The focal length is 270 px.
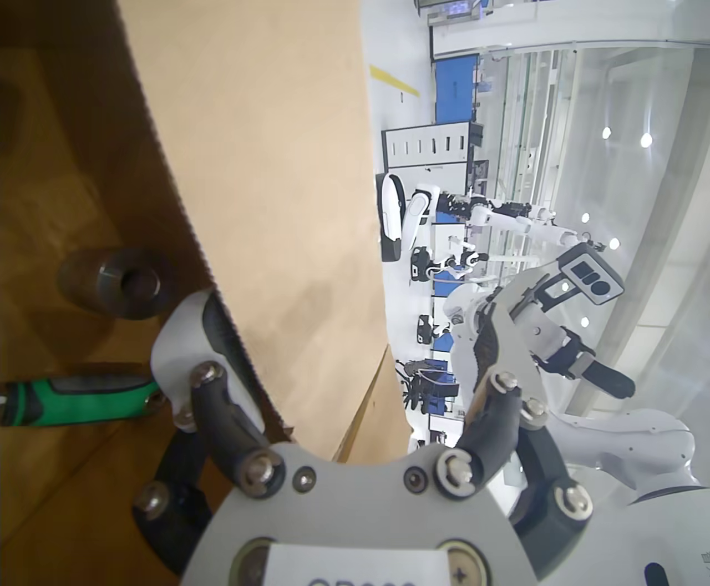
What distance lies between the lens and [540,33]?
3.76m

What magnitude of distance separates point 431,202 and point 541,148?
15.745 feet

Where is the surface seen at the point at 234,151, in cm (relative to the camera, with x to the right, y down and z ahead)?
(-3.8, -4.2, 7.7)

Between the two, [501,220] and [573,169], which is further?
[573,169]

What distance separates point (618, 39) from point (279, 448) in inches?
248.38

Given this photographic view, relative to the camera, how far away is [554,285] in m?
0.32

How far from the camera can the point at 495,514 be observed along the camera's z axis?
0.05m

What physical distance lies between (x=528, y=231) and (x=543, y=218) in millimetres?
304

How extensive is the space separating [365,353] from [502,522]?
127 mm

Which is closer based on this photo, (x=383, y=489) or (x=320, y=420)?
(x=383, y=489)

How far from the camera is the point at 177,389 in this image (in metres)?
0.08

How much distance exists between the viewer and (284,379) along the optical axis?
0.11 meters

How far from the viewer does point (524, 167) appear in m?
5.41

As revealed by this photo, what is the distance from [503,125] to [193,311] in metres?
6.79

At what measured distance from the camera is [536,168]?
5.34 meters

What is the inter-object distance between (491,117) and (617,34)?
2277 mm

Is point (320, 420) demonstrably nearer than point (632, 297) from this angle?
Yes

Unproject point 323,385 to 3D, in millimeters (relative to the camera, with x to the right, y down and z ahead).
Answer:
(-19, 46, 131)

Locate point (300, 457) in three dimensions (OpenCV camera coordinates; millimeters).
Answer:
(-15, 41, 64)

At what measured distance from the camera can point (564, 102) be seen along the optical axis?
15.083ft

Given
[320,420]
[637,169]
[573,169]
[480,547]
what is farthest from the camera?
[573,169]

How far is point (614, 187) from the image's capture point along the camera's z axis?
4333 millimetres

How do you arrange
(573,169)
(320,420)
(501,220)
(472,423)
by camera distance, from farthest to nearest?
(573,169)
(501,220)
(320,420)
(472,423)
